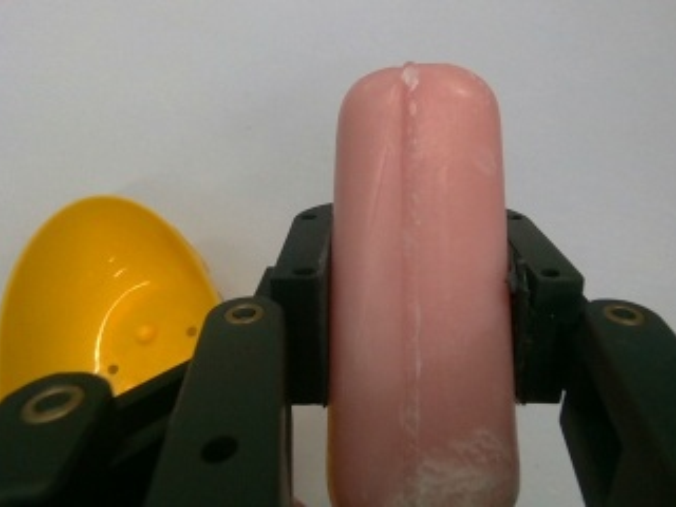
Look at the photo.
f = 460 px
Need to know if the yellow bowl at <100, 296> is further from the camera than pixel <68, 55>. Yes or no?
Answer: No
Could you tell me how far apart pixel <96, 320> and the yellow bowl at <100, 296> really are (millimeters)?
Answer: Looks like 9 mm.
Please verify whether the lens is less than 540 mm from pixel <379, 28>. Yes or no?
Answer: Yes
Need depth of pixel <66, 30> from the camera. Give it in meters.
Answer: The camera is 0.276 m from pixel <66, 30>.
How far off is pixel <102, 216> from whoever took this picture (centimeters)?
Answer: Roughly 17.7 cm.
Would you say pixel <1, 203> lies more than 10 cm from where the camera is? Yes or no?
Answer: Yes
